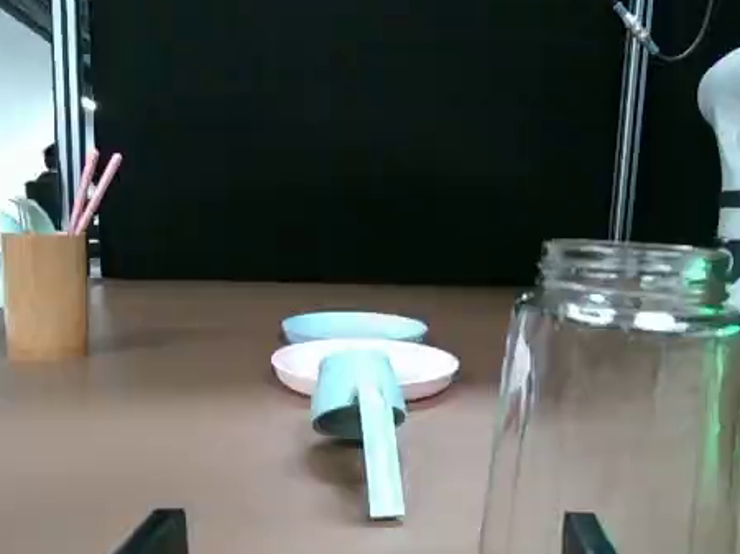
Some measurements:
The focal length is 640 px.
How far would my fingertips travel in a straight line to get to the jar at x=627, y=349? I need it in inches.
It's 3.1 inches.
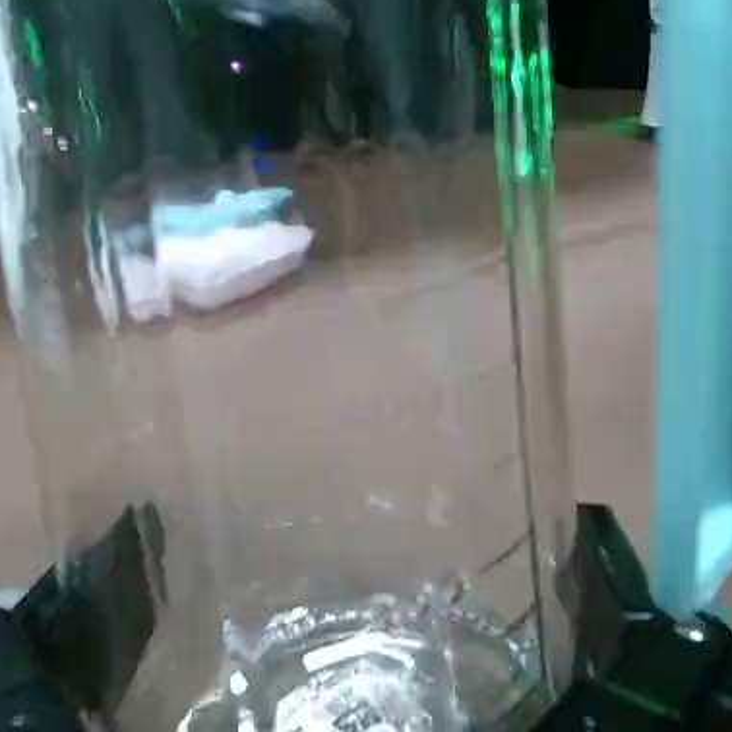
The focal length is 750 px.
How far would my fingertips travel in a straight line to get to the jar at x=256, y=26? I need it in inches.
It's 4.0 inches.
